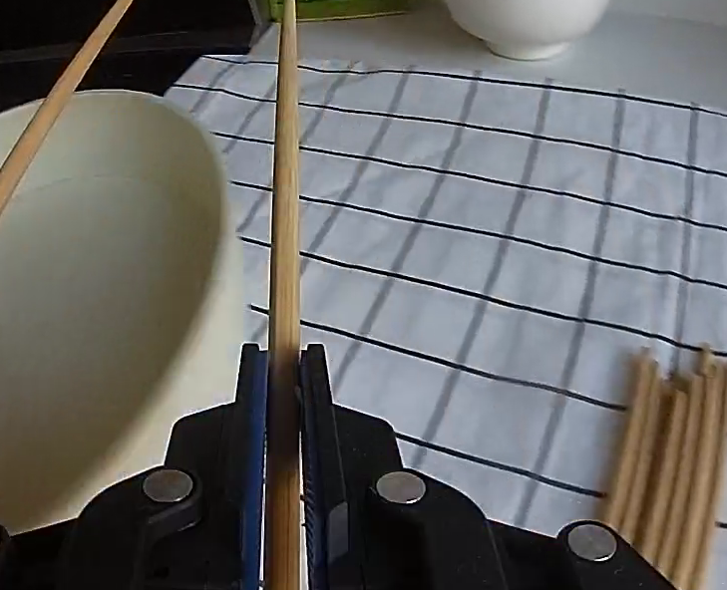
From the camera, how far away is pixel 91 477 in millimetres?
161

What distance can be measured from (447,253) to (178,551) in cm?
24.5

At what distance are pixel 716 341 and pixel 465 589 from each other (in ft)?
0.771

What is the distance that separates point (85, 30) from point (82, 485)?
1.737ft

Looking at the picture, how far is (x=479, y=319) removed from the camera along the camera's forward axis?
277mm

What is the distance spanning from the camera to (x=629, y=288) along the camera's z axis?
274 millimetres

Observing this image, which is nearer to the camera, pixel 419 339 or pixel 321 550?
pixel 321 550

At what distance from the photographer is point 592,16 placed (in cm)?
36.1

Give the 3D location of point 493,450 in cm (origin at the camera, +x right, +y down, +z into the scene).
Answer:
(5.2, 6.2, 23.6)

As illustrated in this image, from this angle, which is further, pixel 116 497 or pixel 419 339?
pixel 419 339

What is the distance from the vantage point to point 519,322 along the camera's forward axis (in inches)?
10.72

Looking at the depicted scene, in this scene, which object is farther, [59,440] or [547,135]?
[547,135]

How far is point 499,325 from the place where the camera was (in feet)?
0.896

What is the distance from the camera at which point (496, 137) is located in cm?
34.7

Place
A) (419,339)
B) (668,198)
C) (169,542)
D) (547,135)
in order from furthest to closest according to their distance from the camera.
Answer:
(547,135), (668,198), (419,339), (169,542)

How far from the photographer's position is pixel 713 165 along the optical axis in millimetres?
304

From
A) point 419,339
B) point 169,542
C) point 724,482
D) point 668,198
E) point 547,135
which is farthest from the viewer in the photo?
point 547,135

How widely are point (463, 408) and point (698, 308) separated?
123 mm

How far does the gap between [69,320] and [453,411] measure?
0.612ft

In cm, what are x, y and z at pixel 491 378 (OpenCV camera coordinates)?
(5.5, 3.6, 25.7)

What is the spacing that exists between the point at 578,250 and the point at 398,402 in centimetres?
11.9

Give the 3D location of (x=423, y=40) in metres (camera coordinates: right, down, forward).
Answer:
(0.050, -0.195, 0.445)

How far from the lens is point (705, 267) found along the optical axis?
0.895ft
